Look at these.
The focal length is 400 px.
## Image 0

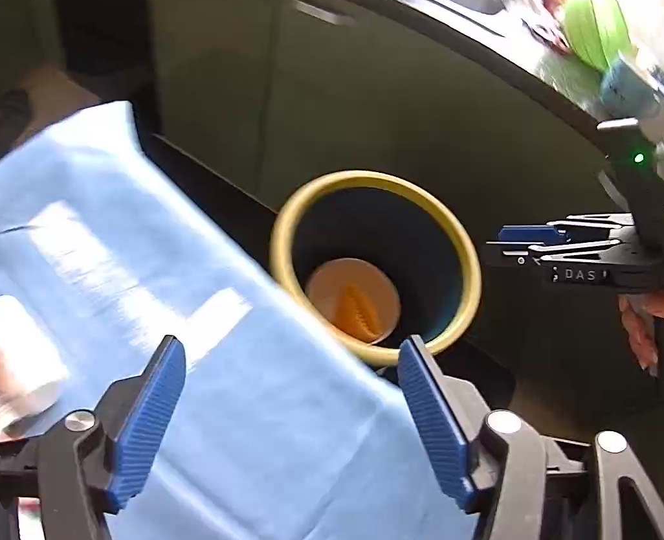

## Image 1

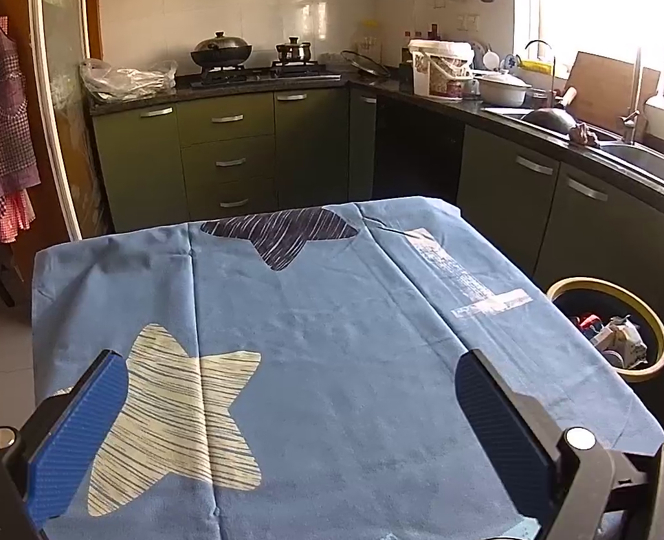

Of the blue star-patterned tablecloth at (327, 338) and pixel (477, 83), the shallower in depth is the blue star-patterned tablecloth at (327, 338).
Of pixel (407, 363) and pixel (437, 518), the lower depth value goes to pixel (437, 518).
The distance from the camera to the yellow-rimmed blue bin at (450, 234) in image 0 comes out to 18.4 in.
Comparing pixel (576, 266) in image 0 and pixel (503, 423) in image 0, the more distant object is pixel (576, 266) in image 0.
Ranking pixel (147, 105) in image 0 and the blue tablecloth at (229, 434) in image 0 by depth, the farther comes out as pixel (147, 105) in image 0.
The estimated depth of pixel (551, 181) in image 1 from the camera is 36.2 in.
